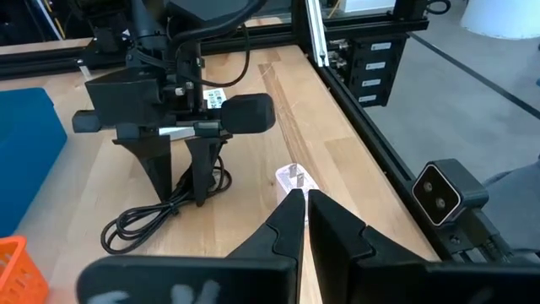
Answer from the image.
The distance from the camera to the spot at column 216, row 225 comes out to 26.4 cm.
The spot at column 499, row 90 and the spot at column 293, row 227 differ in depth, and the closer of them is the spot at column 293, row 227.
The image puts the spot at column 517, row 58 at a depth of 226.3 cm.
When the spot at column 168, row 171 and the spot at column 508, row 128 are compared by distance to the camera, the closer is the spot at column 168, row 171.
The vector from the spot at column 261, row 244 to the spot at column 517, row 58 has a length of 312.1 cm.
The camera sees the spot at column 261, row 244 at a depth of 6.3 cm.
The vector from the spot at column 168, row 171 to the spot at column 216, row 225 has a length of 8.4 cm.
